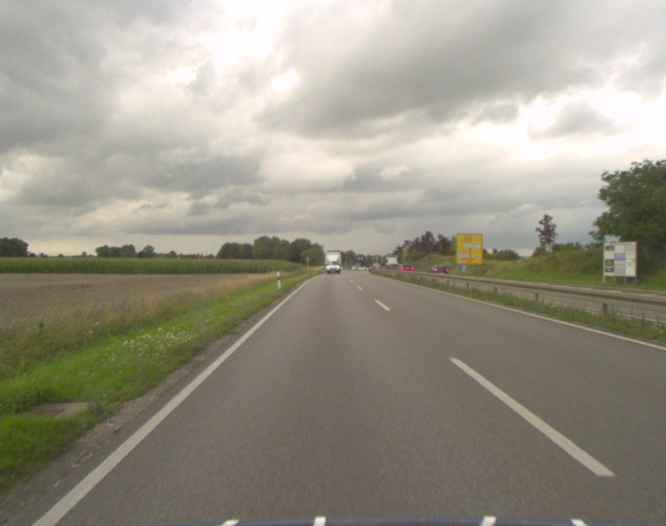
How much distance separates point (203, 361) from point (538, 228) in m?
58.3

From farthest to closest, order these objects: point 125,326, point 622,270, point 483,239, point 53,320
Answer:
point 483,239, point 622,270, point 125,326, point 53,320

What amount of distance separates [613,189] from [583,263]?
39.5ft

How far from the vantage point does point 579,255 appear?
54.3 m

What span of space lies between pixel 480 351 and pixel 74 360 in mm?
7822

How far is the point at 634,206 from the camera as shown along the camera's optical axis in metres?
39.0

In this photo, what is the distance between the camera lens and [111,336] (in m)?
12.3

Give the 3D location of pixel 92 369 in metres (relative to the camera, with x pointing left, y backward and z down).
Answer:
(3.84, -7.86, 1.69)

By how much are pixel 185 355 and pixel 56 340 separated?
379 cm

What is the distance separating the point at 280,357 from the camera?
878 centimetres

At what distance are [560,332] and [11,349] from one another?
1114 centimetres

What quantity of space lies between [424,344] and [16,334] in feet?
28.0

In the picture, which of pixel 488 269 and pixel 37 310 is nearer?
pixel 37 310

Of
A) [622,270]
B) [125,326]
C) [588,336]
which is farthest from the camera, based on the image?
[622,270]

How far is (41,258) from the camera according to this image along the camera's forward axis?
6598 cm

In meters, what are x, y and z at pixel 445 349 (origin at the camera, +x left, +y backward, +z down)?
(-2.00, -9.12, 1.57)

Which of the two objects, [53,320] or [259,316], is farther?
[259,316]

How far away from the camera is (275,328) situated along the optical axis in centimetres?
1250

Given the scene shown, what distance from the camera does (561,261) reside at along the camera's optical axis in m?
56.0

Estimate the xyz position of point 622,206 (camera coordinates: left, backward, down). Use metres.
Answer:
(-21.79, -38.58, -4.24)

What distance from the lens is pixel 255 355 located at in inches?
354

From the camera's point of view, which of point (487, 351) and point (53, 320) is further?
point (53, 320)

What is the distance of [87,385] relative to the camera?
654 centimetres
